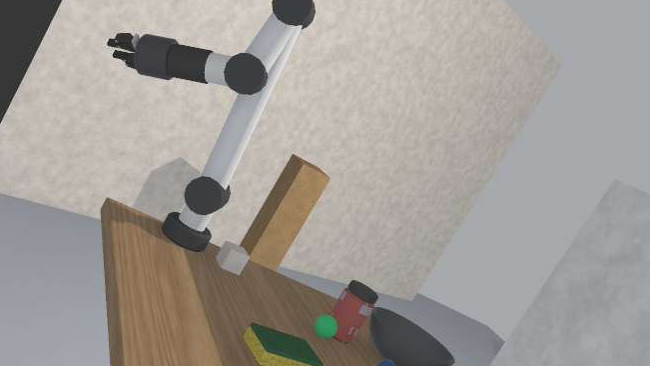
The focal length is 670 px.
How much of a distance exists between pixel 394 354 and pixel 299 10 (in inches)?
24.33

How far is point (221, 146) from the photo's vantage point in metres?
1.182

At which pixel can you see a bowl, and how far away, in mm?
[402,351], 1178 mm

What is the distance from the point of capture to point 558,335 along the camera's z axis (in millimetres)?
1538

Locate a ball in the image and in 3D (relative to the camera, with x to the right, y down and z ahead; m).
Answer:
(325,326), at (0.001, 0.243, 1.139)

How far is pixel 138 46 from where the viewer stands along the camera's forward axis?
1158 millimetres

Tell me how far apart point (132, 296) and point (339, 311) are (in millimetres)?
421

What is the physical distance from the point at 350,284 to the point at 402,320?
0.668ft

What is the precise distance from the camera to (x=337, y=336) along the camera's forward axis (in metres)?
1.184

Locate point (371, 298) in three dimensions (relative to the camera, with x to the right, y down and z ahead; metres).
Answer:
(0.082, 0.202, 1.182)

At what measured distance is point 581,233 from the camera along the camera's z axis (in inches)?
63.51

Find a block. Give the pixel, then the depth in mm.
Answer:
(232, 257), 1201 mm

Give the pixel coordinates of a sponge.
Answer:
[283,351]

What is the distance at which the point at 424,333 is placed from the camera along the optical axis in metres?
1.334

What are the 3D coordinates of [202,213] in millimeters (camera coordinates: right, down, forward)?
(-218, 54, 1182)

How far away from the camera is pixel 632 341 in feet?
4.554

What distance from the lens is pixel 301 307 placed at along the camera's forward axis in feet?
4.100
